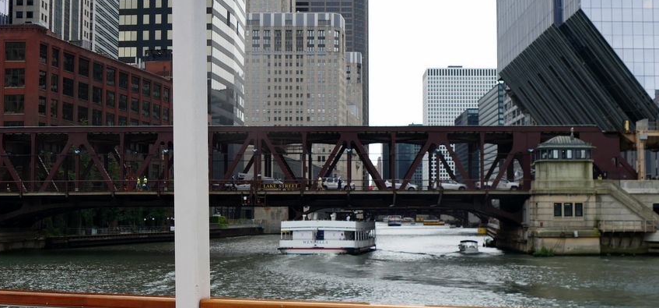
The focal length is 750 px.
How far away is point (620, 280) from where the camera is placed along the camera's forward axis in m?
51.8

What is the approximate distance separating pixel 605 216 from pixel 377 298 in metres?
44.0

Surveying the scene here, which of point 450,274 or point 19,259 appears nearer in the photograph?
point 450,274

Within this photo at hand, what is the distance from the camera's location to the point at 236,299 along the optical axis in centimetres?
666

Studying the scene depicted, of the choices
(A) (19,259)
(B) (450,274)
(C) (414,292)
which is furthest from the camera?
(A) (19,259)

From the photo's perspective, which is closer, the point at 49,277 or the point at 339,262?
the point at 49,277

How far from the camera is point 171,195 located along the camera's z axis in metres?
79.7

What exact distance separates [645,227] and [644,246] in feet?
7.30

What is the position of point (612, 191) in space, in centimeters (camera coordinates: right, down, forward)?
(3007, 397, 7859)

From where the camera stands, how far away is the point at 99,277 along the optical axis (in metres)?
52.5

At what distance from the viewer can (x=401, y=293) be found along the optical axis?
45.3 m

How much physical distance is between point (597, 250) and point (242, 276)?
133 feet

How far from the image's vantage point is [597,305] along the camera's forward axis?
40.2 m

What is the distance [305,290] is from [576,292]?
1664 cm

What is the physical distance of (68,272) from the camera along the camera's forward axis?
56050mm

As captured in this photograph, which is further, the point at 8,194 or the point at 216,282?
the point at 8,194

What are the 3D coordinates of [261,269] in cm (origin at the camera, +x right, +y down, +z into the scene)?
(-553, 942, 6144)

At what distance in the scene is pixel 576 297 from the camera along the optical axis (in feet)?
141

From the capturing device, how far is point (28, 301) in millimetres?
7170

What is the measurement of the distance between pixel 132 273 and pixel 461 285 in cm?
2420

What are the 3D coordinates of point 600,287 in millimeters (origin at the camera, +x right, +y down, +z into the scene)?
(17457, 8578, 47815)

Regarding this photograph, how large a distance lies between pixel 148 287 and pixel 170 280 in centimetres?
367

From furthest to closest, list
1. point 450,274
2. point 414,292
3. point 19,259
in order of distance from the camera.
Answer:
point 19,259, point 450,274, point 414,292
